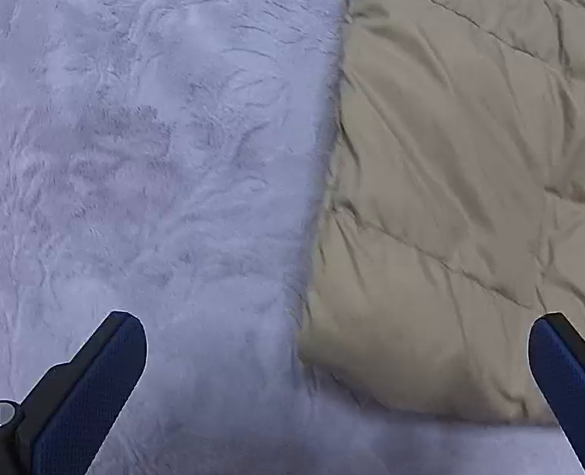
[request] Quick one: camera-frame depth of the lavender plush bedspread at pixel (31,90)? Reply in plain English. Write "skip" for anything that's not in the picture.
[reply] Roughly 0.211 m from the viewpoint.
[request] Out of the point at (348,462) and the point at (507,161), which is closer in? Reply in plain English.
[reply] The closer one is the point at (507,161).
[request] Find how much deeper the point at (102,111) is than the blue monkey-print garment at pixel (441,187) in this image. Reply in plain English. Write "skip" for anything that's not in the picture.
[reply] skip
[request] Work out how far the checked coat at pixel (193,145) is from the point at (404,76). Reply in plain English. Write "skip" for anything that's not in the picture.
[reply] skip
